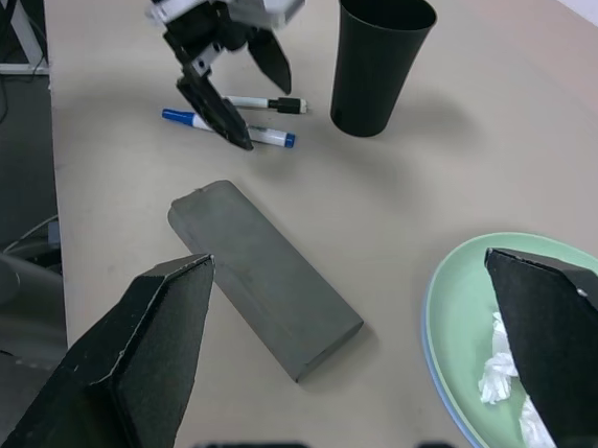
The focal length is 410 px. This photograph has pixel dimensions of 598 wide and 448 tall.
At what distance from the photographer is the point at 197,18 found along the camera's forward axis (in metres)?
0.29

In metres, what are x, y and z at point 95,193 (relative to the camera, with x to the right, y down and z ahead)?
(-0.164, -0.024, 0.331)

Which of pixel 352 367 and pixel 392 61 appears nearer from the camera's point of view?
pixel 352 367

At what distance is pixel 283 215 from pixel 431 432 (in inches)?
7.22

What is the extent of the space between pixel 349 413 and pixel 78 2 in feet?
1.83

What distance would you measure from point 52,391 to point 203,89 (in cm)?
29.8

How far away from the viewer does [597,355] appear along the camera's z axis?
0.213ft

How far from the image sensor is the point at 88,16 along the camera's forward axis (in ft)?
1.61

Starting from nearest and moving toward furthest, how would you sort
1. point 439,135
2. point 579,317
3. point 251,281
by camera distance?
1. point 579,317
2. point 251,281
3. point 439,135

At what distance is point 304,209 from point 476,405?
0.605 ft

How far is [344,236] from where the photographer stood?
0.33m

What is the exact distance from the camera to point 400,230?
13.28 inches

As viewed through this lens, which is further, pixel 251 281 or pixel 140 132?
pixel 140 132

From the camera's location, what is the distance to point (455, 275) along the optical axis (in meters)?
0.29

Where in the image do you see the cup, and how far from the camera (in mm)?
(376, 60), 336 mm

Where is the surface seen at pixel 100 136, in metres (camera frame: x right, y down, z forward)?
(-0.179, -0.079, 0.372)

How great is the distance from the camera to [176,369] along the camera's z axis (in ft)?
0.26

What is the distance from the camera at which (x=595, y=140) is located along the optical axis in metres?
0.45
